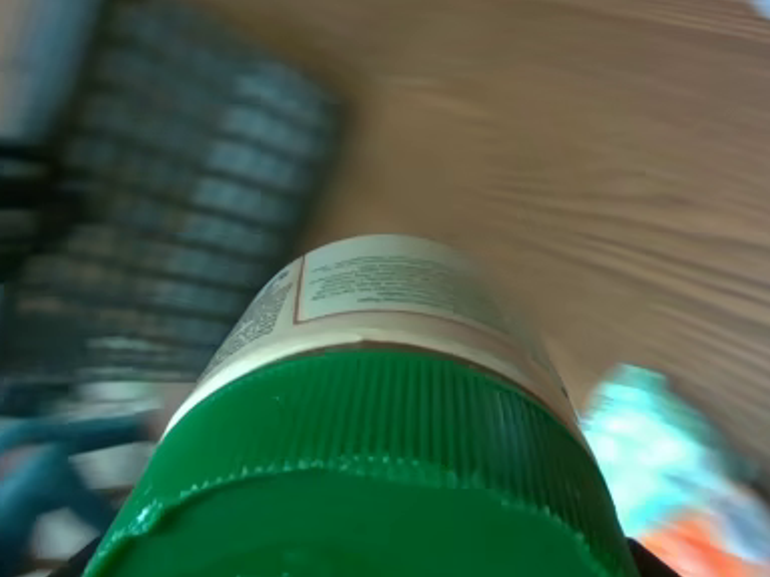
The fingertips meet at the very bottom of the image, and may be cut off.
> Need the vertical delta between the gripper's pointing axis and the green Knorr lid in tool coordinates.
Just 2.8 cm up.
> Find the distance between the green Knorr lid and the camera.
Close to 6.1 cm.
